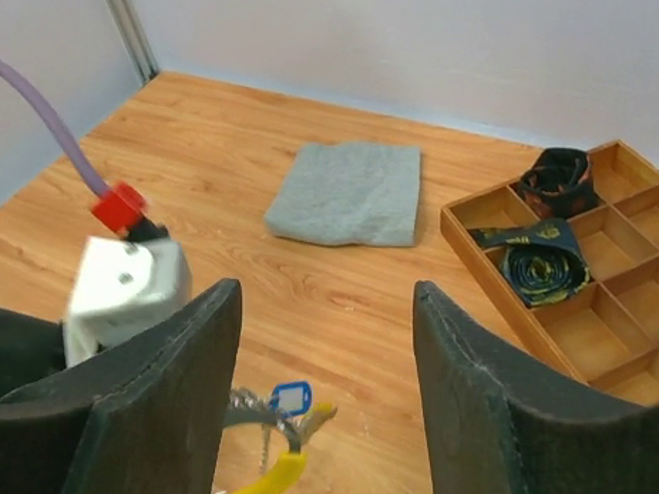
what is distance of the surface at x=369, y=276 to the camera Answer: 66.6 centimeters
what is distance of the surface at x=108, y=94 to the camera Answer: 103.2 centimeters
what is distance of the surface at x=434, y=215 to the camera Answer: 71.7 centimeters
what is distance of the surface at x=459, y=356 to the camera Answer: 9.3 centimeters
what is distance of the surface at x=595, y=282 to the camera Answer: 55.5 centimeters
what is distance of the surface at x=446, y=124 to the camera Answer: 83.9 centimeters
